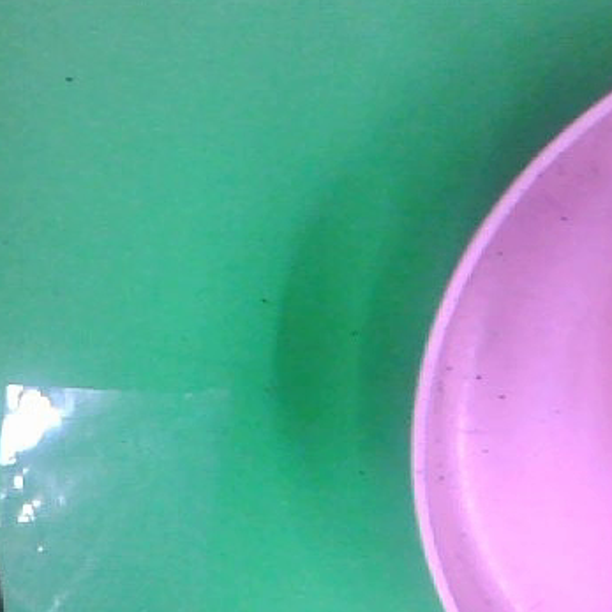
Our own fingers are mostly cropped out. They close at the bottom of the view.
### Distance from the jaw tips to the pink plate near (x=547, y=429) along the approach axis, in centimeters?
11.1

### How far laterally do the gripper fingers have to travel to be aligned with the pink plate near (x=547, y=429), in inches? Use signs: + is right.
+2.8

